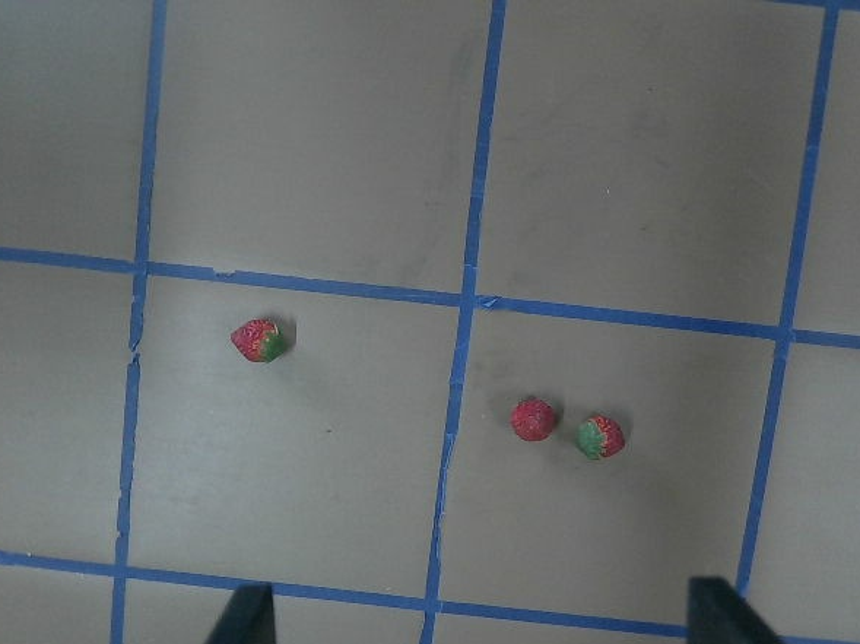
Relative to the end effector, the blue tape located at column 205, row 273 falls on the left.
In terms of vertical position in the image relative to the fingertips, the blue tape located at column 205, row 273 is further up.
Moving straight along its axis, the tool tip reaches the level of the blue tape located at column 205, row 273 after 347 millimeters.
